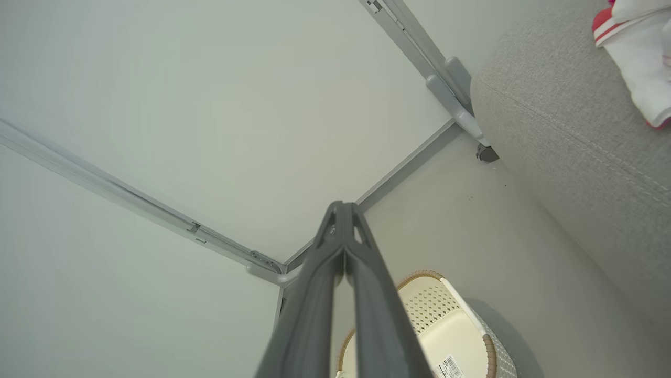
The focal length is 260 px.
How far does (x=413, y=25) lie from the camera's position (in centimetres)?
67.5

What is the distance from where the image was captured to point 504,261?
0.537 metres

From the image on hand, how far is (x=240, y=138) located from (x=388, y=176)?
524mm

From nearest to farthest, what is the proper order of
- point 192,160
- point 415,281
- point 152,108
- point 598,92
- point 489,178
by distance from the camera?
point 598,92, point 415,281, point 489,178, point 152,108, point 192,160

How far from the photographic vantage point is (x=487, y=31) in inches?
26.75

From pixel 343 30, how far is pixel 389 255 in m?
0.662

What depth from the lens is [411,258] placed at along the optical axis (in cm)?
73.8

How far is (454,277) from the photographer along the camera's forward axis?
1.980 ft

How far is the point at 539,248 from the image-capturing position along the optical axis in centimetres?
49.8

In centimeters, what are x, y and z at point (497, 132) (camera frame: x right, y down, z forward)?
(24.1, -8.3, 37.6)

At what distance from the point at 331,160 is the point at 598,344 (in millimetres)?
749

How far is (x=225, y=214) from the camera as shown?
101.4 cm

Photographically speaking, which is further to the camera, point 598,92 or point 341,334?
point 341,334

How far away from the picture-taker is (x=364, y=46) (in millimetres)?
703

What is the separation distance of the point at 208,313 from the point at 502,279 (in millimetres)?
823

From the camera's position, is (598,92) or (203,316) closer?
(598,92)

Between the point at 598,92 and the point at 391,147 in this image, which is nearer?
the point at 598,92

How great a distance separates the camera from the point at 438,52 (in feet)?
2.325

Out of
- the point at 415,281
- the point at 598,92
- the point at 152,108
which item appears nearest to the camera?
the point at 598,92

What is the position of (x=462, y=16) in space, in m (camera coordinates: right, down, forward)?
(0.336, -0.450, 0.660)

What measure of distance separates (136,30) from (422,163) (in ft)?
3.098

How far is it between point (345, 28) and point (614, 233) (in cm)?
69.2

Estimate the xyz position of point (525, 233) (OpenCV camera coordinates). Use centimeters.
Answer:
(40.1, 9.6, 53.3)
